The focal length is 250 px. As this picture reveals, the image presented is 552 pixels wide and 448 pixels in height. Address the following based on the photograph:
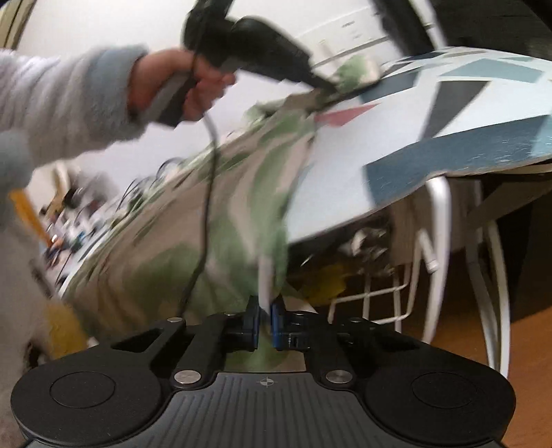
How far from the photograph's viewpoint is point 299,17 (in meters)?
0.444

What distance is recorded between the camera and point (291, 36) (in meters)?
0.484

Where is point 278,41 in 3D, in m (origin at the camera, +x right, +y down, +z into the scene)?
(0.016, -0.199, 0.208)

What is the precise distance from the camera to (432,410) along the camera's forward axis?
37 mm

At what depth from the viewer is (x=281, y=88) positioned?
1.933ft

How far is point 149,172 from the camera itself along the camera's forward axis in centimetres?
92.4

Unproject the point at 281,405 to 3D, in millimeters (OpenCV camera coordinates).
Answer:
(4, 36, 47)

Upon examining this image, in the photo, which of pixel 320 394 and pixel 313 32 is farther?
pixel 313 32

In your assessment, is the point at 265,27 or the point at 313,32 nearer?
the point at 265,27

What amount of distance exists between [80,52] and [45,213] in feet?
3.339

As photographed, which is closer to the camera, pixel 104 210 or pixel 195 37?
pixel 195 37

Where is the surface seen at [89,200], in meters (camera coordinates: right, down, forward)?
(-0.762, -0.163, 0.950)

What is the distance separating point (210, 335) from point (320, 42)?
0.648m

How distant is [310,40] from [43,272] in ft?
4.843

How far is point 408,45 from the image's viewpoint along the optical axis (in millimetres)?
369

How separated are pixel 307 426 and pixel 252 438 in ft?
0.036

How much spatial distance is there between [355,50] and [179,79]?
472 mm

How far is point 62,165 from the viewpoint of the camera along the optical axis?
100.7cm

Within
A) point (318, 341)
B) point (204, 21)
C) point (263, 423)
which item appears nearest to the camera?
point (263, 423)

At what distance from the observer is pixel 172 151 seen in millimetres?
831

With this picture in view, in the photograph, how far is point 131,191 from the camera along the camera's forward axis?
0.961 metres

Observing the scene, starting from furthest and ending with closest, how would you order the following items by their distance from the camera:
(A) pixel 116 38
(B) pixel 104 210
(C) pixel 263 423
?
1. (B) pixel 104 210
2. (A) pixel 116 38
3. (C) pixel 263 423

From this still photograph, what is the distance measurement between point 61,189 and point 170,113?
4.082ft
